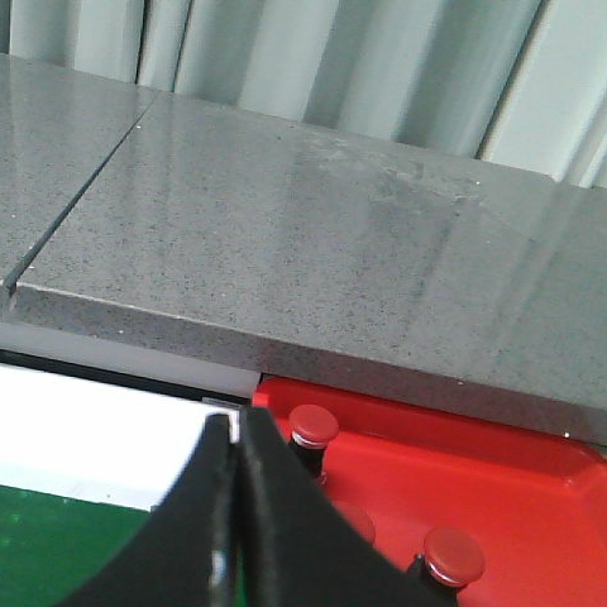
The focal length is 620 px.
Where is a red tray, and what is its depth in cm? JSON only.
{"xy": [549, 512], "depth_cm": 54.4}
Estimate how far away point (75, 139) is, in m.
0.802
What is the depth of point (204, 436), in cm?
10.1
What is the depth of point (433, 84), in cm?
105.6
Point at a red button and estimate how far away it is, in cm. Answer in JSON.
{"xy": [454, 557], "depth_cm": 39.3}
